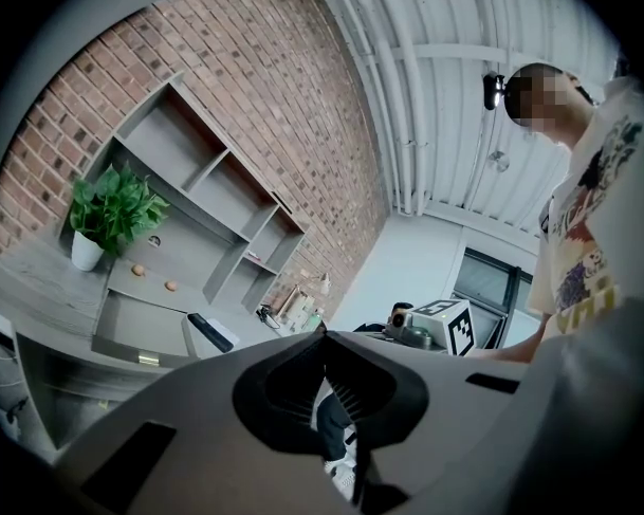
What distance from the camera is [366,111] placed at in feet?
3.518

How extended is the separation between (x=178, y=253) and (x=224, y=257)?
209 mm

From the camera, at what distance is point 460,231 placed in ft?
6.050

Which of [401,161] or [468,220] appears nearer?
[401,161]

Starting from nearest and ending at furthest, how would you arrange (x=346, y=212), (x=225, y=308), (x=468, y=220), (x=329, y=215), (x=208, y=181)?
(x=208, y=181) → (x=225, y=308) → (x=329, y=215) → (x=346, y=212) → (x=468, y=220)

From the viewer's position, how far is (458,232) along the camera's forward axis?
1851 millimetres

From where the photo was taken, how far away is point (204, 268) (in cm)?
64.9

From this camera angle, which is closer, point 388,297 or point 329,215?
point 329,215

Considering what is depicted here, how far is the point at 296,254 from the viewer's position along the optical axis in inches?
43.73

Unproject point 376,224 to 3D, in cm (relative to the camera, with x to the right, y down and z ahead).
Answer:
(73.1, -43.7, 204.3)

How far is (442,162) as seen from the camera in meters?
1.451

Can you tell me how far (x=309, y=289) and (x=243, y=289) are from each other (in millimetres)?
630

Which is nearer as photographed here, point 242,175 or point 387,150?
point 242,175

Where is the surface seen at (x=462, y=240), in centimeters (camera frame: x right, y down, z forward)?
(191.5, -23.1, 176.4)

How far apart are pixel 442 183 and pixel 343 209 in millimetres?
1554

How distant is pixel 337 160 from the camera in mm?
1059

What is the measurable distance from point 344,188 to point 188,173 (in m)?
1.066

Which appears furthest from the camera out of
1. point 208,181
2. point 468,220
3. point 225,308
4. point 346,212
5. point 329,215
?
point 468,220

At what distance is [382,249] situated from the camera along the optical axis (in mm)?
2177

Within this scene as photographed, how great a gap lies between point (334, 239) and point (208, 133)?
3.778ft

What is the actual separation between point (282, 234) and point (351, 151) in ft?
2.866

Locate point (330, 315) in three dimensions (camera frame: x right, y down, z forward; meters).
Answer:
(0.106, 0.736, 1.950)

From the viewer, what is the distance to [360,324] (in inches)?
74.03
